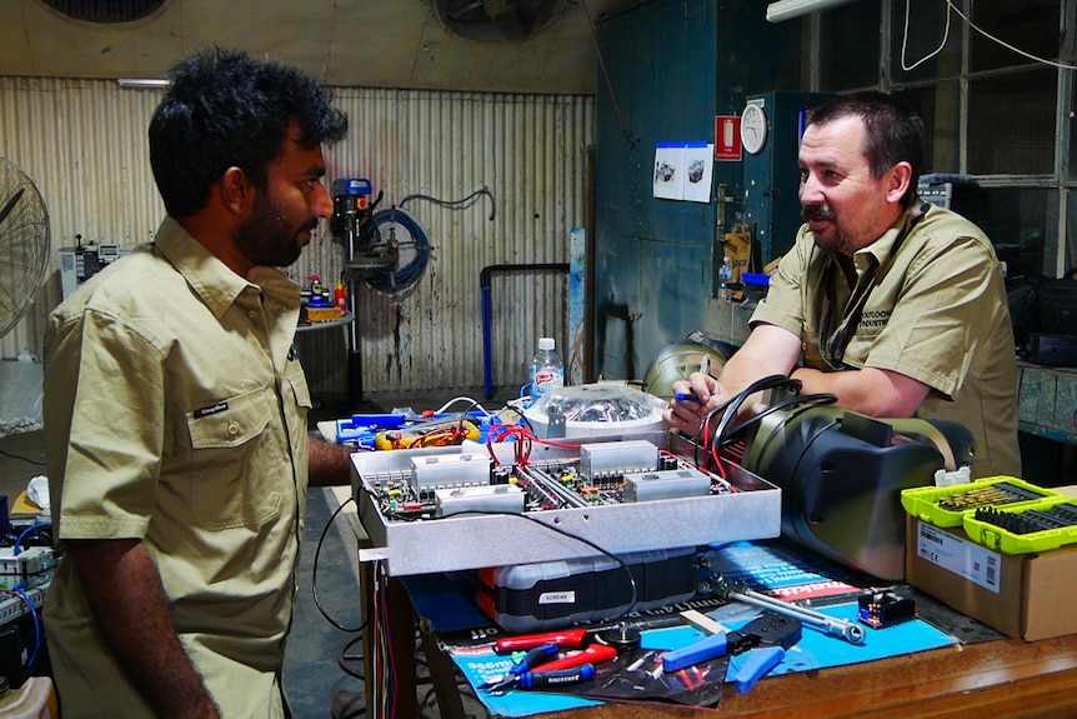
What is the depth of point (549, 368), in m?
3.021
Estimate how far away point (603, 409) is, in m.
2.180
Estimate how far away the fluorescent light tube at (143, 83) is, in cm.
617.8
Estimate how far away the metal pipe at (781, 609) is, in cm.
149.4
